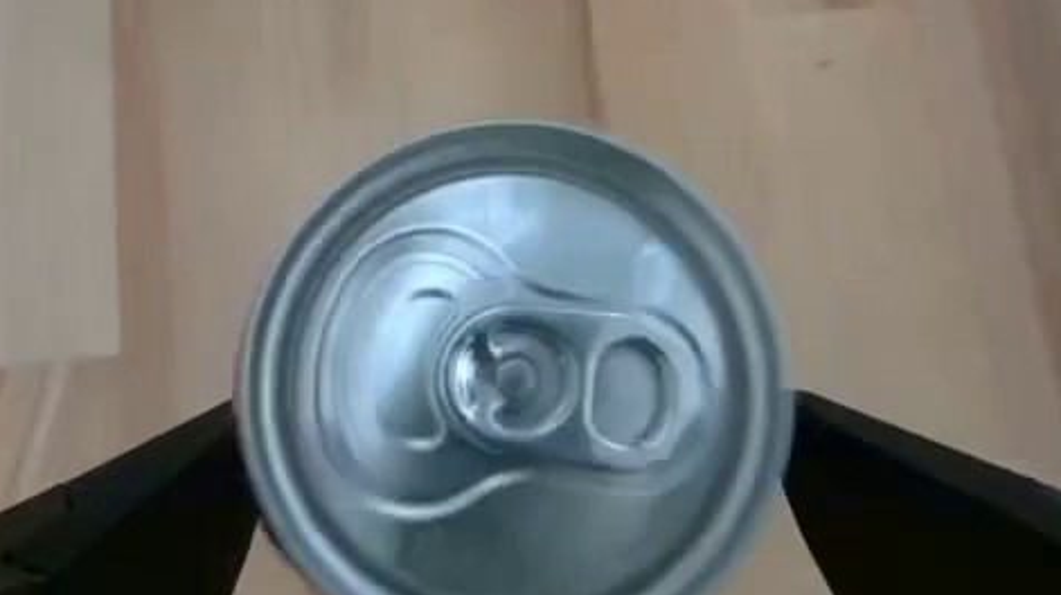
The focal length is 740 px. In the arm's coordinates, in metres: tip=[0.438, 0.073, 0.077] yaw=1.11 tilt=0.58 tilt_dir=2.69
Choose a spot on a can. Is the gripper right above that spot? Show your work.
Can: pixel (514, 409)
Where the gripper would land: (534, 418)
Offset right in the image ≈ -0.004 m
Offset up in the image ≈ 0.000 m
Image right, in the arm's axes = (cos(yaw), sin(yaw)) = (cos(1.11), sin(1.11)) = (0.445, 0.896)
Image up, in the arm's axes = (-sin(yaw), cos(yaw)) = (-0.896, 0.445)
Move = offset right × image right + offset up × image up = -0.004 × (0.445, 0.896) + 0.000 × (-0.896, 0.445) = (-0.002, -0.004) m
Goal = tip + move = (0.438, 0.073) + (-0.002, -0.004) = (0.436, 0.069) m
Length of the move = √((-0.002)² + (-0.004)²) = 0.004 m
Lined up (within 0.02 m)? 0.004 < 0.02, so yes
